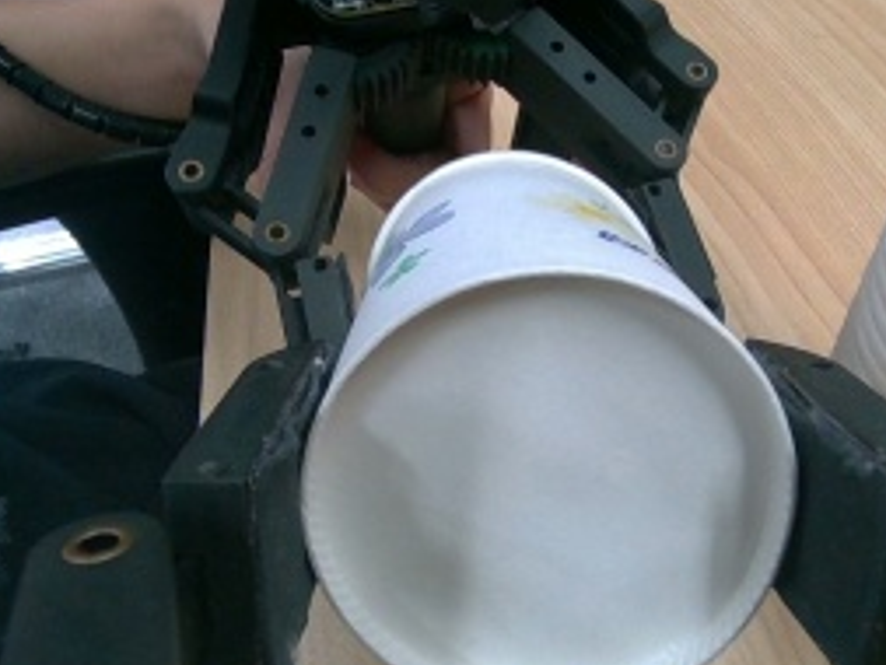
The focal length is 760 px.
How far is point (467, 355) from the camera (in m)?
0.077
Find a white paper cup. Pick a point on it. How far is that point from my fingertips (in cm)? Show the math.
Where the fingertips would meet: pixel (528, 397), depth: about 11.2 cm
White paper cup: pixel (548, 460), depth: about 8.0 cm
Forward = object depth - fingertip depth = 8.0 - 11.2 = -3.2 cm
Right of the fingertips: about 0.0 cm
Down from the fingertips: about 0.5 cm
Distance = sqrt(forward^2 + right^2 + down^2) = sqrt((-3.2)^2 + 0.0^2 + 0.5^2) = 3.2 cm
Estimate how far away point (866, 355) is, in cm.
15.9
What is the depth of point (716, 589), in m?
0.084
